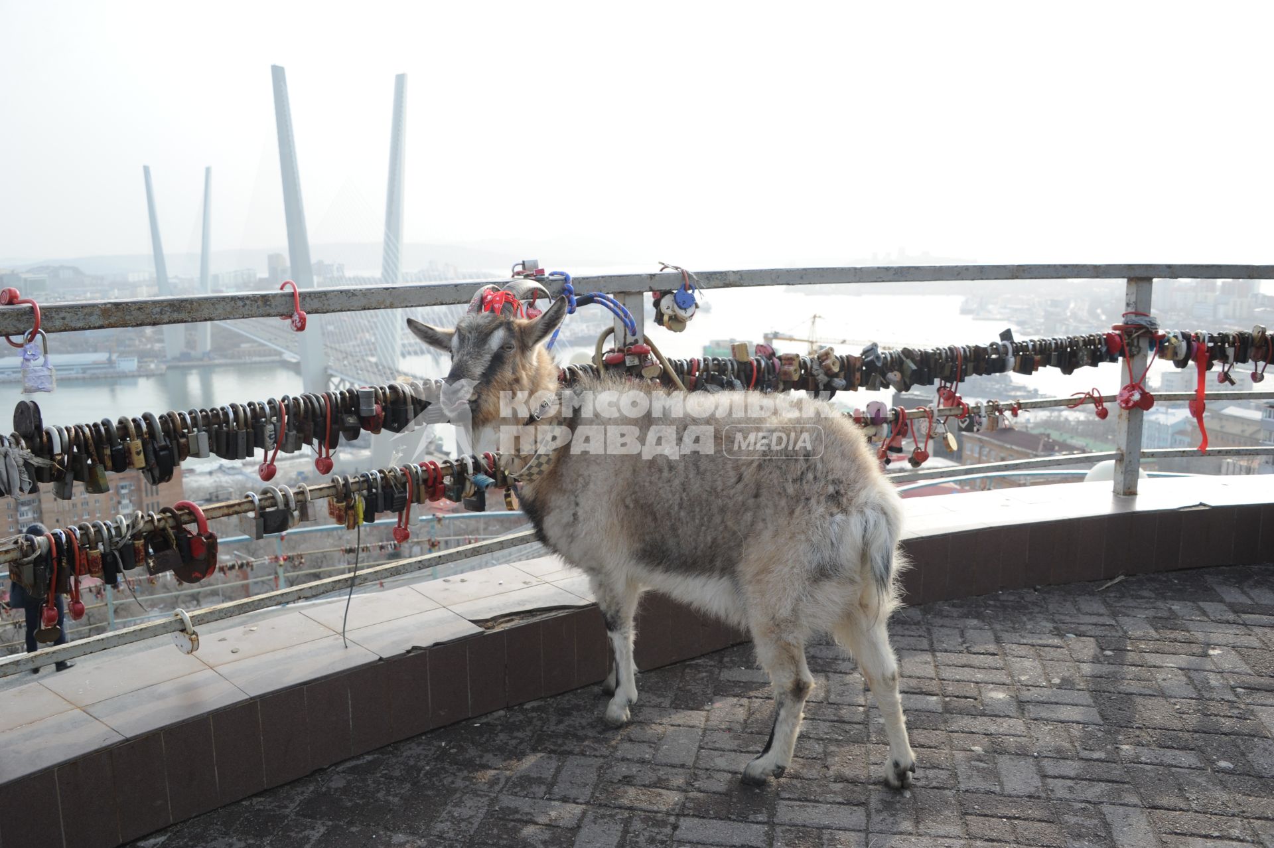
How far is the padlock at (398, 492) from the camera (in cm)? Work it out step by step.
Endpoints: (396, 467), (396, 512)
Actual span ≈ 18.2 cm
Span in the image = 512 - 467 = 45 px
Focal length ≈ 880 px
Depth = focal length × actual span / span in the image = 880 × 18.2 / 45 = 355.9 cm
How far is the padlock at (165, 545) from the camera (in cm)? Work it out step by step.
Endpoints: (168, 507), (168, 571)
Actual span ≈ 22.6 cm
Span in the image = 571 - 507 = 64 px
Depth = focal length × actual span / span in the image = 880 × 22.6 / 64 = 310.8 cm
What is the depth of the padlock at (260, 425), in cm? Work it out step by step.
Endpoints: (248, 402), (251, 455)
Actual span ≈ 20.4 cm
Span in the image = √((251 - 248)² + (455 - 402)²) = 53 px
Depth = focal length × actual span / span in the image = 880 × 20.4 / 53 = 338.7 cm
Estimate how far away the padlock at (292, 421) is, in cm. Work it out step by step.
Endpoints: (292, 398), (291, 453)
Actual span ≈ 21.3 cm
Span in the image = √((292 - 291)² + (453 - 398)²) = 55 px
Depth = focal length × actual span / span in the image = 880 × 21.3 / 55 = 340.8 cm
